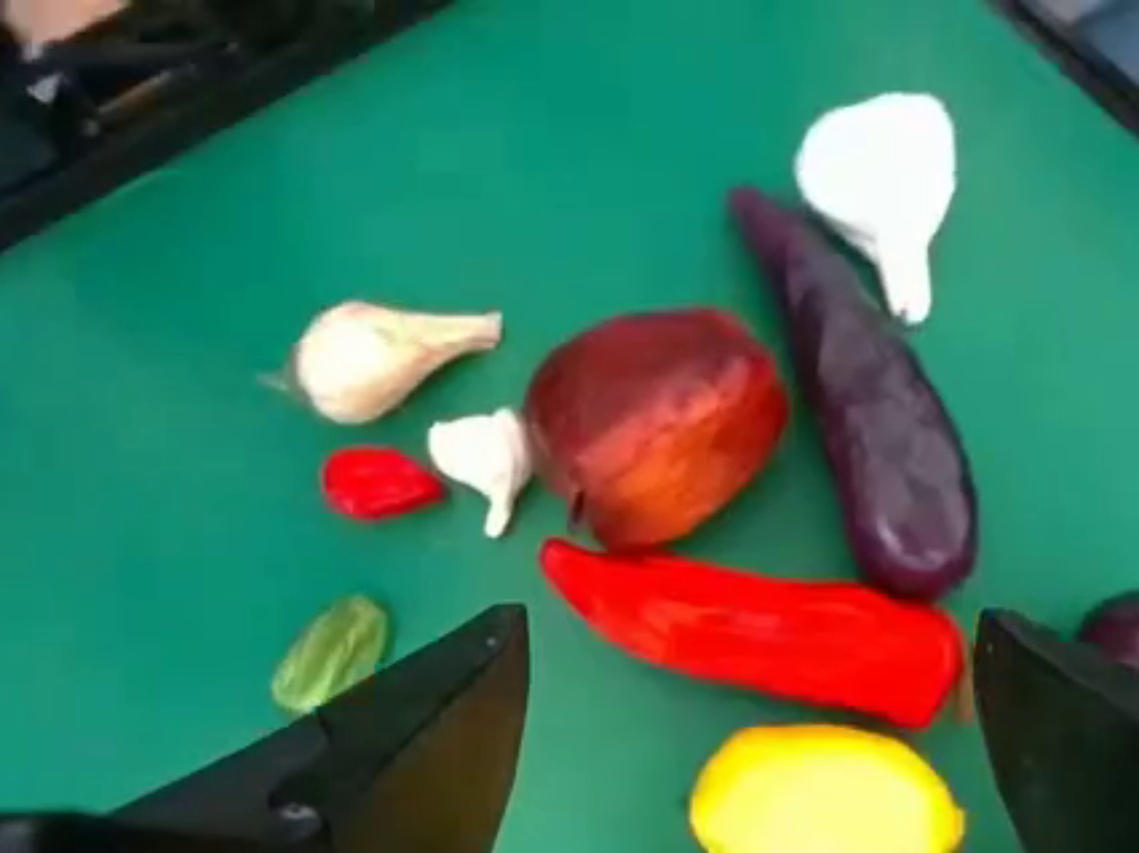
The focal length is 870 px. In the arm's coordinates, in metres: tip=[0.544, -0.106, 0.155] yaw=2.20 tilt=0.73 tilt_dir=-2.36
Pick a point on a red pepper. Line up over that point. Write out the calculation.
Red pepper: at (752, 621)
Spot straight below the gripper: (789, 737)
Offset right in the picture ≈ -0.009 m
Offset up in the picture ≈ 0.033 m
Picture right, in the arm's axes = (cos(yaw), sin(yaw)) = (cos(2.20), sin(2.20)) = (-0.589, 0.808)
Picture up, in the arm's axes = (-sin(yaw), cos(yaw)) = (-0.808, -0.589)
Move = offset right × picture right + offset up × picture up = -0.009 × (-0.589, 0.808) + 0.033 × (-0.808, -0.589) = (-0.021, -0.027) m
New position = tip + move = (0.544, -0.106) + (-0.021, -0.027) = (0.523, -0.133) m
Distance to move = √((-0.021)² + (-0.027)²) = 0.034 m
Lined up before the move (within 0.02 m)? 0.034 ≥ 0.02, so no
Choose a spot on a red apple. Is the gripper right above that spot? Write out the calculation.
Red apple: at (653, 447)
Spot straight below the gripper: (789, 737)
Offset right in the picture ≈ -0.033 m
Offset up in the picture ≈ 0.076 m
Picture right, in the arm's axes = (cos(yaw), sin(yaw)) = (cos(2.20), sin(2.20)) = (-0.589, 0.808)
Picture up, in the arm's axes = (-sin(yaw), cos(yaw)) = (-0.808, -0.589)
Move = offset right × picture right + offset up × picture up = -0.033 × (-0.589, 0.808) + 0.076 × (-0.808, -0.589) = (-0.042, -0.071) m
New position = tip + move = (0.544, -0.106) + (-0.042, -0.071) = (0.502, -0.177) m
Distance to move = √((-0.042)² + (-0.071)²) = 0.082 m
Lined up (within 0.02 m)? 0.082 ≥ 0.02, so no
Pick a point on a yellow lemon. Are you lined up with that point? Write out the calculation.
Yellow lemon: at (827, 819)
Spot straight below the gripper: (789, 737)
Offset right in the picture ≈ 0.008 m
Offset up in the picture ≈ -0.019 m
Picture right, in the arm's axes = (cos(yaw), sin(yaw)) = (cos(2.20), sin(2.20)) = (-0.589, 0.808)
Picture up, in the arm's axes = (-sin(yaw), cos(yaw)) = (-0.808, -0.589)
Move = offset right × picture right + offset up × picture up = 0.008 × (-0.589, 0.808) + (-0.019) × (-0.808, -0.589) = (0.011, 0.018) m
New position = tip + move = (0.544, -0.106) + (0.011, 0.018) = (0.555, -0.088) m
Distance to move = √(0.011² + 0.018²) = 0.021 m
Lined up (within 0.02 m)? 0.021 ≥ 0.02, so no
